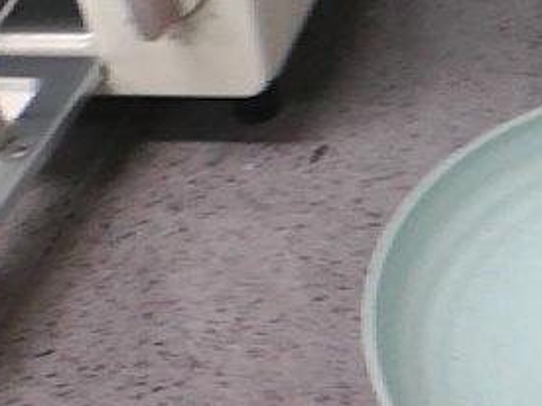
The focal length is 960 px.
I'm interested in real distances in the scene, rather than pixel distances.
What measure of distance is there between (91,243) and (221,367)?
0.09 metres

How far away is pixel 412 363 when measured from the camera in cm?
26.5

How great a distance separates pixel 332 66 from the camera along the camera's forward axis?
418 millimetres

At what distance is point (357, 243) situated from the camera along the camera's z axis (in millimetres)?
325

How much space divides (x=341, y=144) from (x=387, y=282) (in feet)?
0.35

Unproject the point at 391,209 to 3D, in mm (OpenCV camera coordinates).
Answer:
(42, 2, 335)

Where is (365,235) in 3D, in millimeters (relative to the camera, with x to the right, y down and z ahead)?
(32, 11, 327)

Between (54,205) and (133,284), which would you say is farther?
(54,205)

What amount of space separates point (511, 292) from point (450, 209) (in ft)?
0.11

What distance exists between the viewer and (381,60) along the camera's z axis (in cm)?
41.5

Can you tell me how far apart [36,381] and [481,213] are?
0.15 m

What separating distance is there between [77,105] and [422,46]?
0.15 metres

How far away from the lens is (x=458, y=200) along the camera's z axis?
1.002 feet

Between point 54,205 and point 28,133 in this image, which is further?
point 54,205

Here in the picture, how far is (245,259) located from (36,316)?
0.07m

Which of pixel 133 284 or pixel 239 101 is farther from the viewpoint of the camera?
pixel 239 101

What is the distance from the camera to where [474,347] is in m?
0.27

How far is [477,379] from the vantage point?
26.5 cm

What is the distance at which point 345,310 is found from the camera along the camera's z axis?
30.1cm

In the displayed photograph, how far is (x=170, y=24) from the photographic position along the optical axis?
0.33 m

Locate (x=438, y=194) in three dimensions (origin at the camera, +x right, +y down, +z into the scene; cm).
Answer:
(5.2, -0.3, 30.1)
